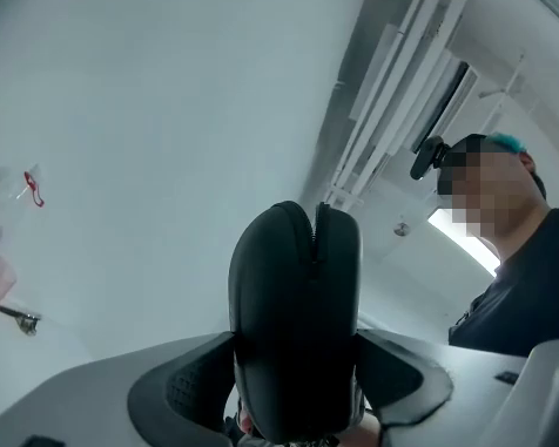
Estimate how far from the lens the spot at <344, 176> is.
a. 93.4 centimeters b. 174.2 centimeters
b
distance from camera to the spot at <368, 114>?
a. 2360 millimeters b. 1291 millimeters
b
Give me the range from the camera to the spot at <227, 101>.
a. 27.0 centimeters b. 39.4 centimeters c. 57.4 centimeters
c
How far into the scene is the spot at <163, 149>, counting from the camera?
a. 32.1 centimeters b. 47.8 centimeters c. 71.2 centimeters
b
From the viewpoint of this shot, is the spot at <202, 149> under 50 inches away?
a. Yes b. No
a
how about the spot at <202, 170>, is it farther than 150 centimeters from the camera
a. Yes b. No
b
